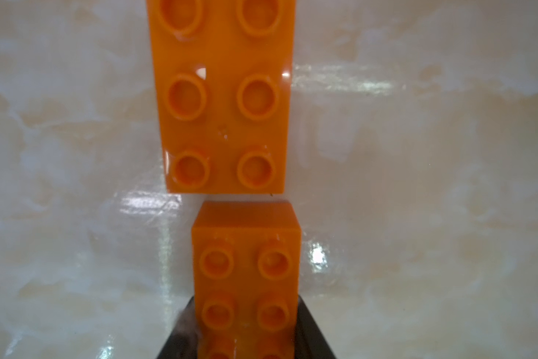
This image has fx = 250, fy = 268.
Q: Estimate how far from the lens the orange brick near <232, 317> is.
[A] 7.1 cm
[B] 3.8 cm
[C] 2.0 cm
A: [A] 7.1 cm
